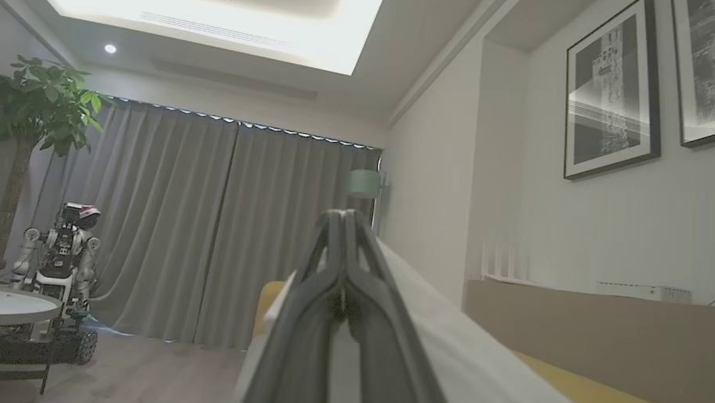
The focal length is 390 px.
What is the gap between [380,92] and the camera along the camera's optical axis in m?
3.192

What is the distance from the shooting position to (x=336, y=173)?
3543 millimetres

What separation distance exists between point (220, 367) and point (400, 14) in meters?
2.614

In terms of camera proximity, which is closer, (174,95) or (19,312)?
(19,312)

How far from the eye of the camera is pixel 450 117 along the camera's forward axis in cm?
219.8

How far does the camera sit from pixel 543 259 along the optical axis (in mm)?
1539

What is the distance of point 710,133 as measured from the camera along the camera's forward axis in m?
0.962

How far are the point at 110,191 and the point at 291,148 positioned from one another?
1.619 metres

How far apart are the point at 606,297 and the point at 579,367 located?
217 mm

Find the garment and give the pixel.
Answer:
(464,378)

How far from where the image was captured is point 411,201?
8.471 ft

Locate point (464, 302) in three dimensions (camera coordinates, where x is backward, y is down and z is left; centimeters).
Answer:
(-179.8, 44.9, -47.6)

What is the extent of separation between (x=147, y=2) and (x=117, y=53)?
0.919 metres

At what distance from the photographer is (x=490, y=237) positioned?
69.30 inches

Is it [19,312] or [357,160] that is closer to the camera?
[19,312]

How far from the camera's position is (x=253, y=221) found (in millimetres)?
3380

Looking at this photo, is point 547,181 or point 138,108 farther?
point 138,108

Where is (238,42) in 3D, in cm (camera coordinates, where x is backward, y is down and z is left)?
(-269.7, -117.0, 88.1)
